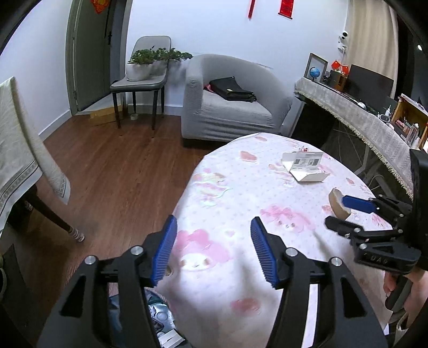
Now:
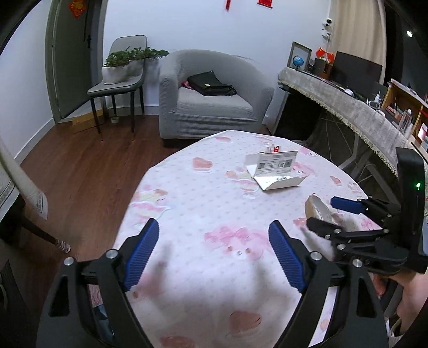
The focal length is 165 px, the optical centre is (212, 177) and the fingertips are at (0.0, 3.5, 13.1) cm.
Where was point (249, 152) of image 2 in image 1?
[284, 151]
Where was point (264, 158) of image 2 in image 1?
[299, 155]
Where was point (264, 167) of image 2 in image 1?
[299, 162]
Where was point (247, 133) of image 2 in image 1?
[278, 136]
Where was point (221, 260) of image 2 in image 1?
[276, 230]
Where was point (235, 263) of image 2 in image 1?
[286, 234]
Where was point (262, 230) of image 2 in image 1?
[301, 211]
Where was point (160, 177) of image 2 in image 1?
[216, 163]
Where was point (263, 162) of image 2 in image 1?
[298, 158]
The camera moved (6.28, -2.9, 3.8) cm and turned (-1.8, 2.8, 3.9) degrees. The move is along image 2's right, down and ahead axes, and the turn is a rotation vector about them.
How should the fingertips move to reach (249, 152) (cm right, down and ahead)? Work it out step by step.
In image 1: (284, 151)
Lens distortion: too large to triangulate
Depth by eye ≈ 29.1 cm
Right of the camera ≈ 6.7 cm
Down from the camera ≈ -4.5 cm
Offset = (right, down, depth) − fingertips = (6.7, -4.5, 29.1) − (0.0, 3.5, 13.1) = (6.7, -8.0, 16.0) cm
Between the fingers? no
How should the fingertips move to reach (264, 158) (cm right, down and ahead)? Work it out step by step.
In image 1: (299, 155)
Lens distortion: too large to triangulate
Depth by eye ≈ 22.2 cm
Right of the camera ≈ 7.2 cm
Down from the camera ≈ -2.7 cm
Offset = (right, down, depth) − fingertips = (7.2, -2.7, 22.2) − (0.0, 3.5, 13.1) = (7.2, -6.2, 9.1) cm
Between the fingers? no
